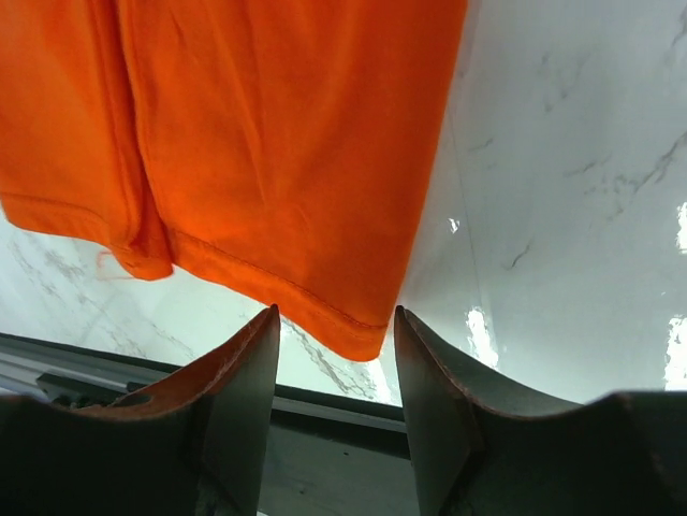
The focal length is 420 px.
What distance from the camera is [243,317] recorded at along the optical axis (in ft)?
0.68

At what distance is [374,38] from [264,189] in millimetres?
64

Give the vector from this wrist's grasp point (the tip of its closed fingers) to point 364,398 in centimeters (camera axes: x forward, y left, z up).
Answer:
(4.8, -1.3, -4.5)

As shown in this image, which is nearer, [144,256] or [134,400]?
[134,400]

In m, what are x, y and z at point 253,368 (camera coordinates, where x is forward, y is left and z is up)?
(0.103, 0.022, -0.027)

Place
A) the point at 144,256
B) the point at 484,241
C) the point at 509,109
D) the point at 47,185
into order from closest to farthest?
1. the point at 509,109
2. the point at 484,241
3. the point at 144,256
4. the point at 47,185

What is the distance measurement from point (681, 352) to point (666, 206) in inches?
1.82

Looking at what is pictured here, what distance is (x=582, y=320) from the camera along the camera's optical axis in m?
0.13

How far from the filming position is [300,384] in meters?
0.22

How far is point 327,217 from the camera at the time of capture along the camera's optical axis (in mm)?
141

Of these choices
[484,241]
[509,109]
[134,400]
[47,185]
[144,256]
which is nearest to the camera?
[134,400]

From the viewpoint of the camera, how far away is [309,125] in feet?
0.41

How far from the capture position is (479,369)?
91mm

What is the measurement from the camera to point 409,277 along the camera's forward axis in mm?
147

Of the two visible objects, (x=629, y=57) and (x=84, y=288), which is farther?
(x=84, y=288)

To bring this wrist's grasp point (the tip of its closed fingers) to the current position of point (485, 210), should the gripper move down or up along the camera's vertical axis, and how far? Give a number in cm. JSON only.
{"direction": "up", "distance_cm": 3.5}

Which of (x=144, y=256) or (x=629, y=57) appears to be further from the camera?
(x=144, y=256)

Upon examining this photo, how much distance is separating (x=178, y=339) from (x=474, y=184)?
201mm

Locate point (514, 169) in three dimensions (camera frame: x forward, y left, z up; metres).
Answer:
(0.112, -0.046, 0.024)

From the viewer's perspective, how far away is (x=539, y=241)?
0.12 m

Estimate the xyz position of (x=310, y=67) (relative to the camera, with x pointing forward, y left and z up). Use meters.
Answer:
(0.117, 0.009, 0.054)

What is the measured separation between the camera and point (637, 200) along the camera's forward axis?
0.337 feet

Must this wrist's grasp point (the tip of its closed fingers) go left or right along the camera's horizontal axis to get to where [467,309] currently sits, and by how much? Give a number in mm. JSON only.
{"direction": "right", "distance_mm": 45}

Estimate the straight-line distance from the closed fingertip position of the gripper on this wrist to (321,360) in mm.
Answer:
56

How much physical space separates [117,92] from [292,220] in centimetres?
7.8

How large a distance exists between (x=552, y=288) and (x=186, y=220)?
5.59 inches

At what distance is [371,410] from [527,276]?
112 millimetres
